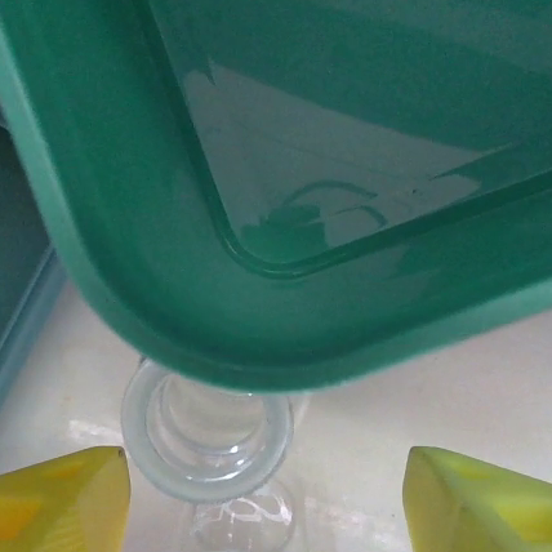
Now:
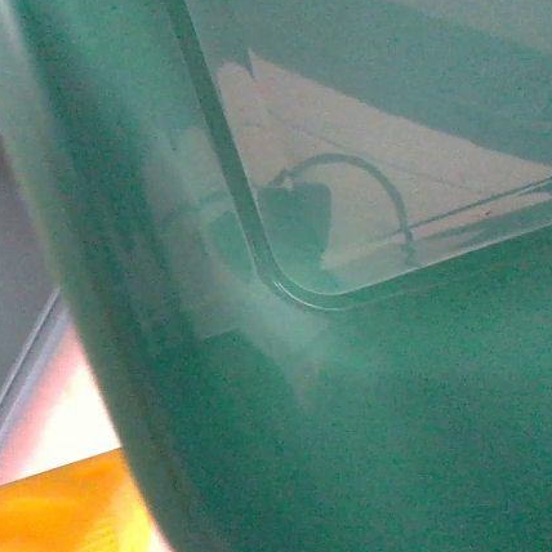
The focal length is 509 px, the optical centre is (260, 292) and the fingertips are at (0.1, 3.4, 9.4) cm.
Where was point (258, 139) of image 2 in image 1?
[223, 146]
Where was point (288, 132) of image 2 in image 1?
[248, 136]
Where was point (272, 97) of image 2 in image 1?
[231, 101]
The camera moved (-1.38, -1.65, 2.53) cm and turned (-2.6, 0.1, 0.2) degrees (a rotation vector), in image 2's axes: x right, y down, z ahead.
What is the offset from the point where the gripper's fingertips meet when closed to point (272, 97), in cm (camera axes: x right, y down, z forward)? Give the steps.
In image 1: (231, 101)
Lens distortion: small
With the camera's turn undone = (231, 101) rotated by (2.6, -0.1, -0.2) degrees = (229, 74)
Parallax in x = 229 − 272 = -43 px
Pixels from centre = 229 − 260 = -31 px
Depth = (focal length × move right − pixels from centre × move ahead) / parallax = (509 × (-1.38) − (-31) × 2.53) / (-43) = (-702.42 − (-78.43)) / (-43) = -623.99 / (-43) = 14.5 cm
Right of the camera = (x − centre x) × depth / focal length = (272 − 260) × 14.5 / 509 = 0.3 cm
Down from the camera = (y − centre y) × depth / focal length = (97 − 292) × 14.5 / 509 = -5.6 cm
Offset = (right, down, depth) − fingertips = (0.3, -5.6, 14.5) − (0.1, 3.4, 9.4) = (0.2, -9.0, 5.1) cm
Between the fingers? no
